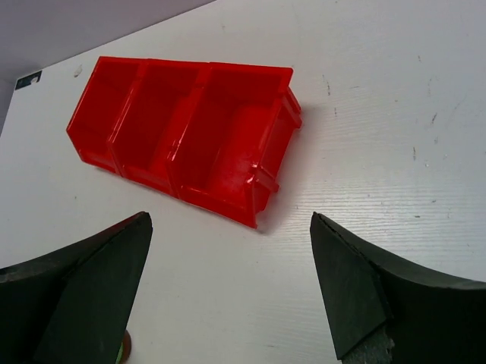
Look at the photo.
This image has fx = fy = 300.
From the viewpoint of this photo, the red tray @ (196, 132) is 38.1 cm away.
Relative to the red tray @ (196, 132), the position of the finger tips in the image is lower.
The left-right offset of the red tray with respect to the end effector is 5.5 cm to the left.
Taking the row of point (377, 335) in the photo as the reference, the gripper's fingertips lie above it.
